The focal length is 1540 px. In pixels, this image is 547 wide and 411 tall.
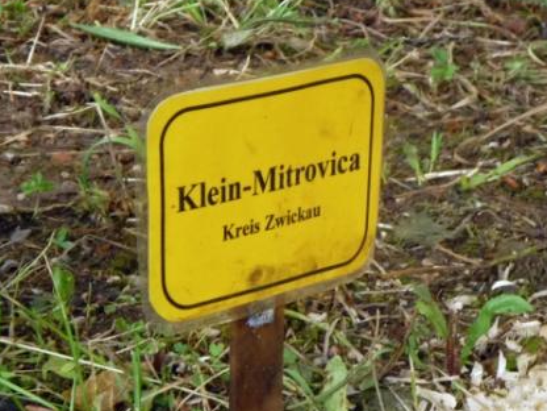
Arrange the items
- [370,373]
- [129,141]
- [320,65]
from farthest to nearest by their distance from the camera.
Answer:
[129,141]
[370,373]
[320,65]

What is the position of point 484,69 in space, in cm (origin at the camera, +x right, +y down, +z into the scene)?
(39, -25, 282)

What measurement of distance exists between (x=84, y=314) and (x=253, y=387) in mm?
511

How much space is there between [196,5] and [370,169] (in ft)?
4.05

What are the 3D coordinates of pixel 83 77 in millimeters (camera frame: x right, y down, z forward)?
(-339, -229, 2764)

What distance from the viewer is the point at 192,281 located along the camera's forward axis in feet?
5.34

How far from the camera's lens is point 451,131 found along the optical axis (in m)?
2.65

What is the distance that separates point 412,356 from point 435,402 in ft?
0.28

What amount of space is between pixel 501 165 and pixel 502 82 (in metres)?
0.28

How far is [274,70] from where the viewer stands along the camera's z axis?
1587 millimetres

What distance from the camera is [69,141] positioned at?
2.59 meters

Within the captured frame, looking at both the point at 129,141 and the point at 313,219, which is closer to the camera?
the point at 313,219

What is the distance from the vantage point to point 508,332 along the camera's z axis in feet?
7.18

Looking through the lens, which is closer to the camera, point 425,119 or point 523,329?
point 523,329

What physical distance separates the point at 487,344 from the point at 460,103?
66cm

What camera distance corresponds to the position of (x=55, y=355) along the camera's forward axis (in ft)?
6.79

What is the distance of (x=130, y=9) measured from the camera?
2930 millimetres

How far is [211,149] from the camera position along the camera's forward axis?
5.17 feet

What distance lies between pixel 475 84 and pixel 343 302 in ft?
2.26

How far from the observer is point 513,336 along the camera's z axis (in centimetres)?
218

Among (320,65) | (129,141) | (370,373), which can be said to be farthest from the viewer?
(129,141)

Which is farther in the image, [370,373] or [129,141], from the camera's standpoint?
[129,141]

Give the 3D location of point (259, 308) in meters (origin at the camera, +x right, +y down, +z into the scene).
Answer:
(-0.02, 0.11, 1.71)
